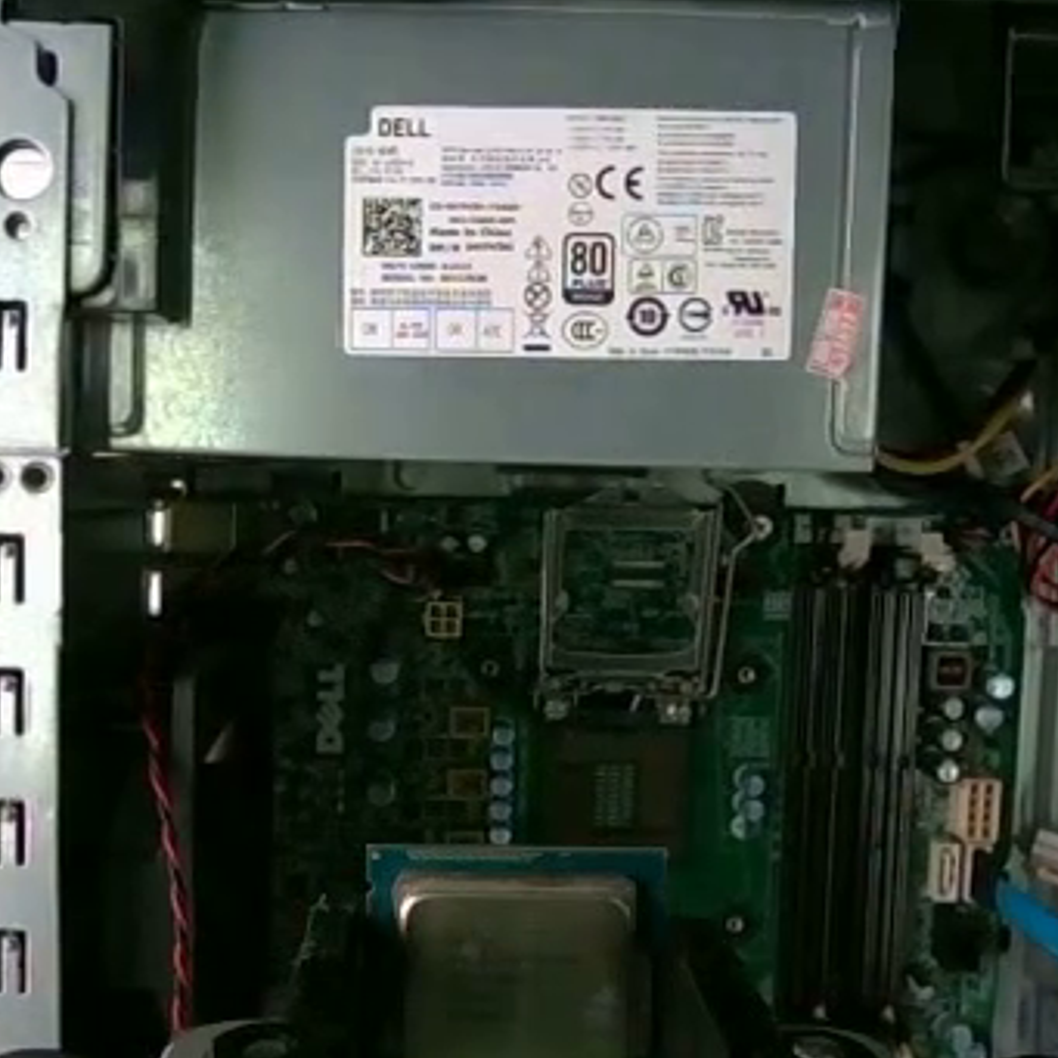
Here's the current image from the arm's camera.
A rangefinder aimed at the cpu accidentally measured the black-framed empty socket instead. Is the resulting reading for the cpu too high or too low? Too high
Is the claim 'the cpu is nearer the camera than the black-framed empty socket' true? Yes
